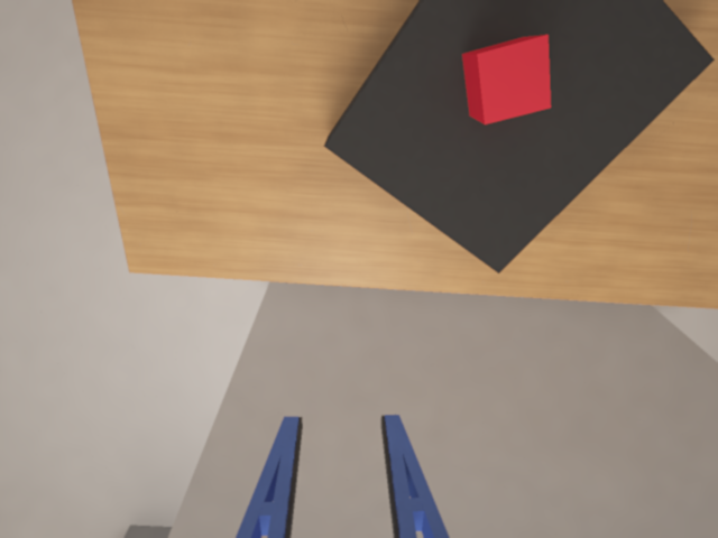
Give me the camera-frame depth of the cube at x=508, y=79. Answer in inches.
~8.4 inches

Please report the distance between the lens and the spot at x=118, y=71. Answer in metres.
~0.278 metres

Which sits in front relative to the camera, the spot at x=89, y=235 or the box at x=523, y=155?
the box at x=523, y=155

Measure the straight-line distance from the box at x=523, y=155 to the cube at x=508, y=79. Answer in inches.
~2.5 inches

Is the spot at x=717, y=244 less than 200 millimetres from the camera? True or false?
false

